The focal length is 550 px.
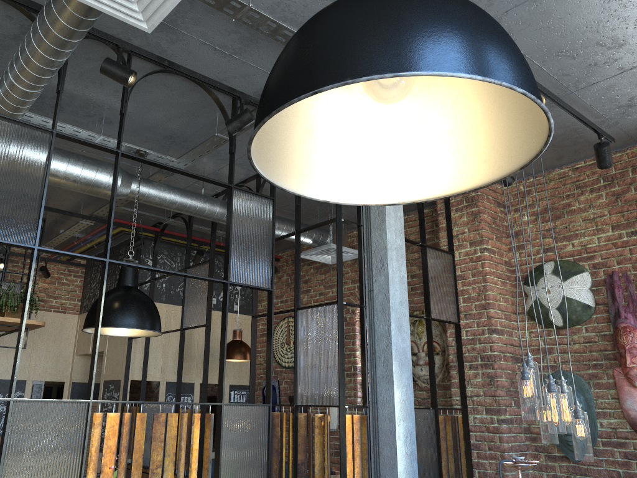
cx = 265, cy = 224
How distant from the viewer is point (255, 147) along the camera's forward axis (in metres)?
1.04

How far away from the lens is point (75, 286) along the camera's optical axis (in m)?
7.56

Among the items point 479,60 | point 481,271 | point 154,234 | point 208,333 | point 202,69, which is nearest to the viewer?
point 479,60

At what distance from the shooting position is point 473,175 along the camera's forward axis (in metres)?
1.15

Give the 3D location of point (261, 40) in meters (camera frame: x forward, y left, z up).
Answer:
(3.01, 0.03, 1.01)

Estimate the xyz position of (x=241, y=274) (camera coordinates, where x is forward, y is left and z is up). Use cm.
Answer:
(322, 15, -29)

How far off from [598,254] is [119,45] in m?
3.68

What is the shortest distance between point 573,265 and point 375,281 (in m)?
1.60

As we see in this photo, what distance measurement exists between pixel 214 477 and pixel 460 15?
265 centimetres

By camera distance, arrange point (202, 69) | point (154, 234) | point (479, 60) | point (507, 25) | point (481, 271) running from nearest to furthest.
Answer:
point (479, 60) < point (507, 25) < point (202, 69) < point (481, 271) < point (154, 234)

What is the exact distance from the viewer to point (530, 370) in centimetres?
279

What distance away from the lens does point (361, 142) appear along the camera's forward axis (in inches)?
49.6

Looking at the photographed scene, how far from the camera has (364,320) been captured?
379 centimetres

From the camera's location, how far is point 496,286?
442 cm

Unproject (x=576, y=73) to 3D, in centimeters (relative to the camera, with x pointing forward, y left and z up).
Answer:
(324, -183, 89)

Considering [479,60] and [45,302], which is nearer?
[479,60]

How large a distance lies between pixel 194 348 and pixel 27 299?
169 inches

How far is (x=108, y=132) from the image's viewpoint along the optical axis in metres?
4.09

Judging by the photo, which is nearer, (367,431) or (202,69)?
(202,69)

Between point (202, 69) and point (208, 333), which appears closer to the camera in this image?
point (202, 69)

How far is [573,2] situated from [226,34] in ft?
5.72

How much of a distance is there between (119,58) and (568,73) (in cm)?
258

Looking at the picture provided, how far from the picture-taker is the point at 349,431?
3478mm
